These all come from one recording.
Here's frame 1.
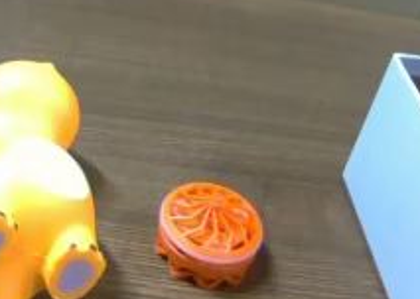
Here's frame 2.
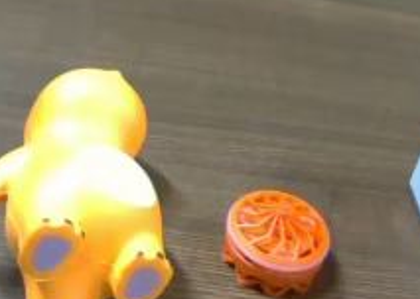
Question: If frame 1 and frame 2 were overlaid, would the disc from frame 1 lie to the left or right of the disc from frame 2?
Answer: Left.

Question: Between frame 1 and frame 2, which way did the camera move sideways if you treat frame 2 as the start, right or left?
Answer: Right.

